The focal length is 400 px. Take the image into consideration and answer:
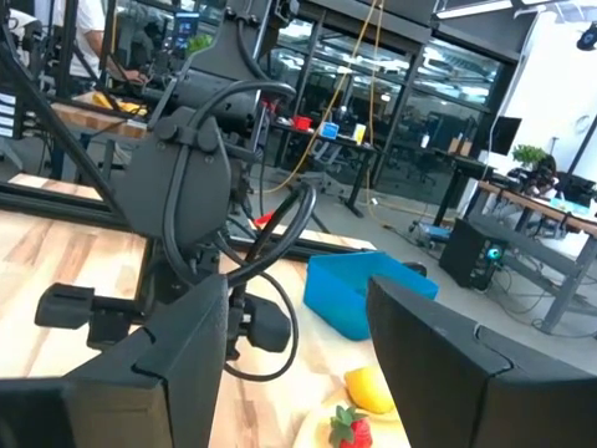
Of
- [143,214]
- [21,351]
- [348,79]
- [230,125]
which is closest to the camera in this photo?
[143,214]

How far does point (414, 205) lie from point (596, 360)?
2626mm

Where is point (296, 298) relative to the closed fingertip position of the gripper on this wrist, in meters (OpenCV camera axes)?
(-0.006, 0.090, 0.486)

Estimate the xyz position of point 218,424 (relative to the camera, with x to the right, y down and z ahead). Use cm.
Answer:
(-6.9, 17.1, 33.9)

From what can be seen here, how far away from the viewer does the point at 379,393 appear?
40.9 centimetres

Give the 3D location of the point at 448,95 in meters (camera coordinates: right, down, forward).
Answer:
(1.807, -1.562, 5.032)

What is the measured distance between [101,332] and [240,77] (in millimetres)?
210

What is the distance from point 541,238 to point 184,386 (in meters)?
4.119

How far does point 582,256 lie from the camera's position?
296.5 cm

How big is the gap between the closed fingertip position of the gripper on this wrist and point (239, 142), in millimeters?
188

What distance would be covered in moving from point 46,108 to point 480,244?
353.0 cm

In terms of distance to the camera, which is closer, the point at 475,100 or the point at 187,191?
the point at 187,191

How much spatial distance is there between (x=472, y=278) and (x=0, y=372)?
3.663m

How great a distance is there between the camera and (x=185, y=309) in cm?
8.1

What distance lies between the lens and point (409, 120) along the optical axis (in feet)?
16.618

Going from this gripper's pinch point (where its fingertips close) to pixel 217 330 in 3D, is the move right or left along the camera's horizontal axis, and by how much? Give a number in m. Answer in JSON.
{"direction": "left", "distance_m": 0.020}

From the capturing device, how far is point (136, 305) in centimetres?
27.9

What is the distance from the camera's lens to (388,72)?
4676 mm

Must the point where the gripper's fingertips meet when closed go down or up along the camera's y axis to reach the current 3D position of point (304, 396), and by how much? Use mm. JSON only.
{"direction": "down", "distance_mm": 155}

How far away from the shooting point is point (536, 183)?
10.957ft

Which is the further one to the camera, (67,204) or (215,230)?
(67,204)

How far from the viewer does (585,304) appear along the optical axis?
10.510 ft

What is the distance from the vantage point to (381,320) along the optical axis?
0.098 metres

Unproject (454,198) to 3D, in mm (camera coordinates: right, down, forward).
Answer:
(1794, -296, 4818)

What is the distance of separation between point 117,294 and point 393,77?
4766mm

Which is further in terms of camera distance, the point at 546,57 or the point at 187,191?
the point at 546,57

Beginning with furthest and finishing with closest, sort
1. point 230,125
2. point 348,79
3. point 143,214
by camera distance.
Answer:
point 348,79
point 230,125
point 143,214
